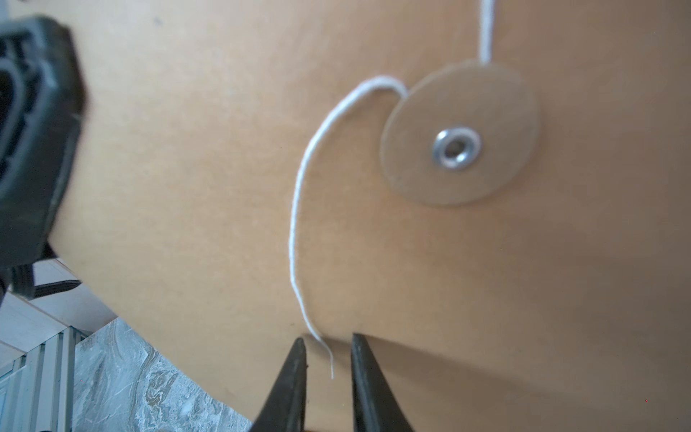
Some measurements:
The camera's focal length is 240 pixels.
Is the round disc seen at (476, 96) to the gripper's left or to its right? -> right
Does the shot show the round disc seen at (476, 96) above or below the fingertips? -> above
